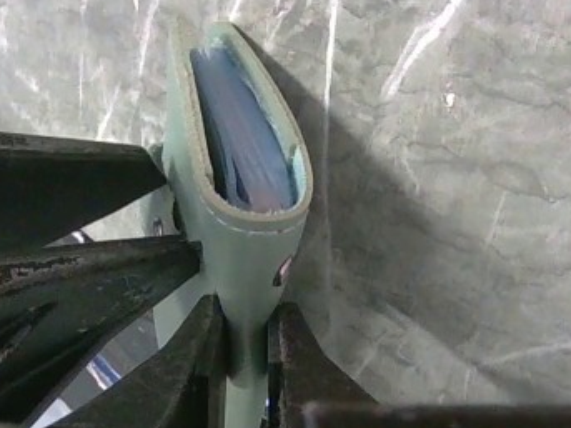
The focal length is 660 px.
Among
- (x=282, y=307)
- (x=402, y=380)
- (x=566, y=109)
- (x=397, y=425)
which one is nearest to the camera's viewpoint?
(x=397, y=425)

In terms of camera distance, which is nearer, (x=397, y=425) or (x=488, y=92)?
(x=397, y=425)

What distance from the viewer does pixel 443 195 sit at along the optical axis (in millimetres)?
136

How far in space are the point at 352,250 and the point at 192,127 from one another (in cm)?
5.1

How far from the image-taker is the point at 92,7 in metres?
0.218

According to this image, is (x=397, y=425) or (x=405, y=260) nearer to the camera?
(x=397, y=425)

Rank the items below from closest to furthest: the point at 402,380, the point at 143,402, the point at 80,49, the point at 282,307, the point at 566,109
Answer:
the point at 143,402 < the point at 566,109 < the point at 282,307 < the point at 402,380 < the point at 80,49

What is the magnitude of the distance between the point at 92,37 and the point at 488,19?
0.149 meters

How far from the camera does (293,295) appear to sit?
0.597 feet

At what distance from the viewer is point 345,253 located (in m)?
0.162

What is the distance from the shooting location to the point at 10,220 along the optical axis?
0.515 ft

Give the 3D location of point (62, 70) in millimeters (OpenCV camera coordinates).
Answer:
(-84, -54, 247)

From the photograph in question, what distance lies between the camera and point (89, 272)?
134 millimetres

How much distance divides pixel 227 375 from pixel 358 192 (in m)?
0.053

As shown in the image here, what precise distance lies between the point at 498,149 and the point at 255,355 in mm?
68

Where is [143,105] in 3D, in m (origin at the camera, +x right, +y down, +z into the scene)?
(-0.046, -0.035, 0.211)

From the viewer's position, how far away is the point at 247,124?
0.141 metres

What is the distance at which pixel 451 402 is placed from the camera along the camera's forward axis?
150 mm

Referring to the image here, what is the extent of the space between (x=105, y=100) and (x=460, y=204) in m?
0.142

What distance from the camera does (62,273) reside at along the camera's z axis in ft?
0.428

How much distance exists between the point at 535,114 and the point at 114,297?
0.094m

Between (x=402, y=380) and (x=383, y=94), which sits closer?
(x=383, y=94)

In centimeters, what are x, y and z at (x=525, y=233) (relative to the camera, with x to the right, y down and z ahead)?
(4.5, 0.4, 12.4)
